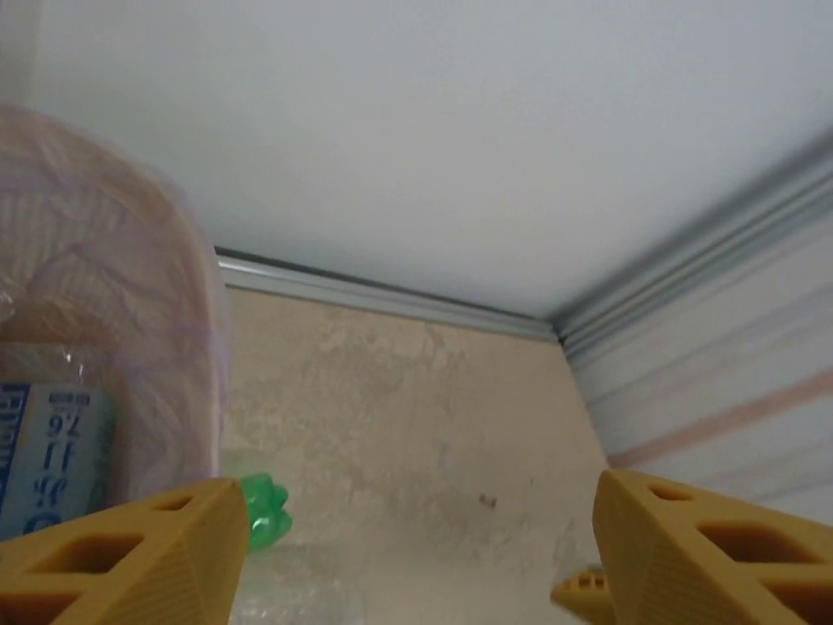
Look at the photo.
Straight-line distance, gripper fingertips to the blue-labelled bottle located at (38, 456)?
0.212 m

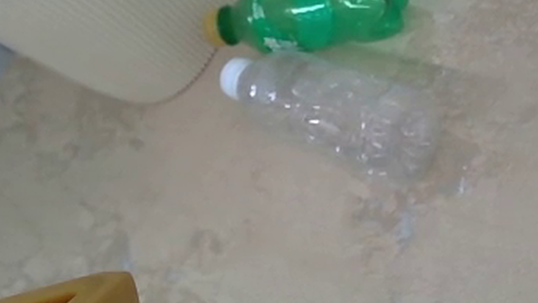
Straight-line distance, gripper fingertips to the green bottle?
0.348 m

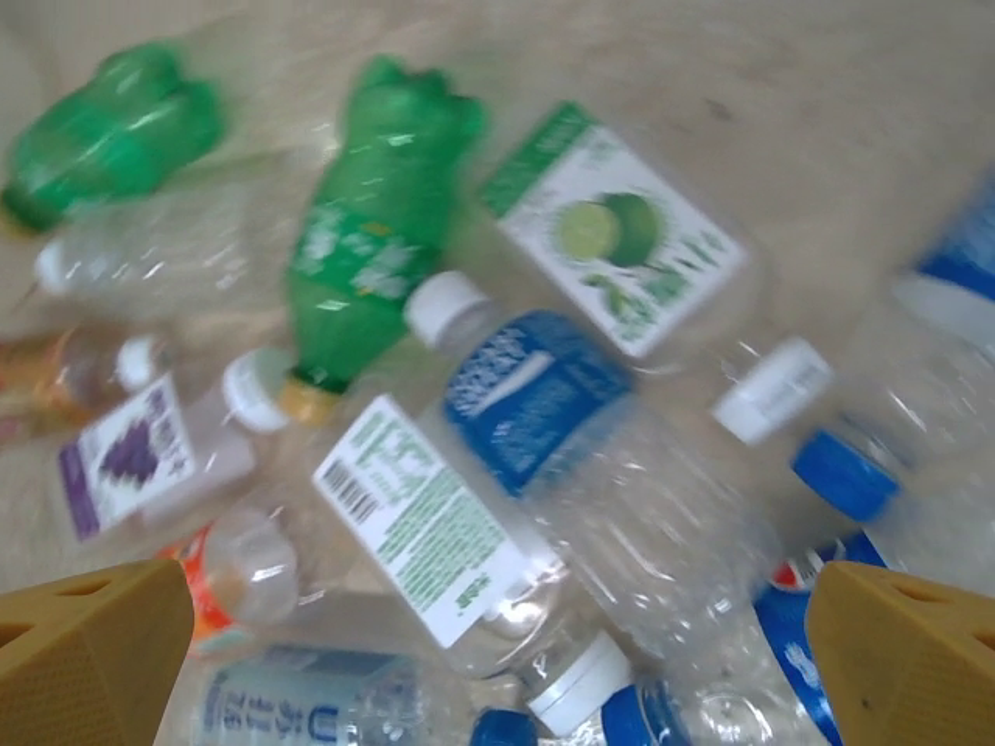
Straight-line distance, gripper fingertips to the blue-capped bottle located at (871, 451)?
0.155 m

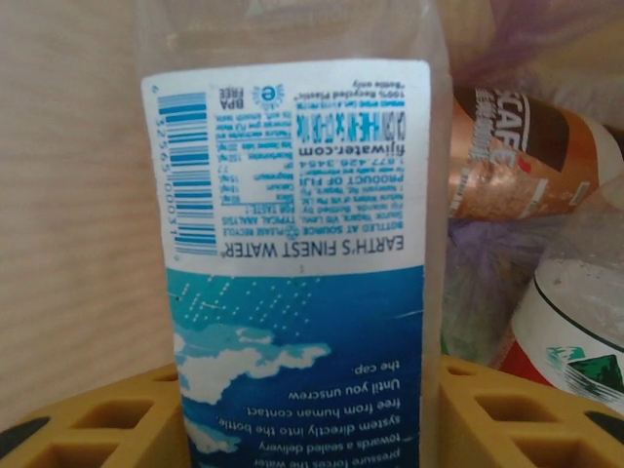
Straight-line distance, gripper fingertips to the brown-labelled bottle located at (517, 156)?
0.118 m

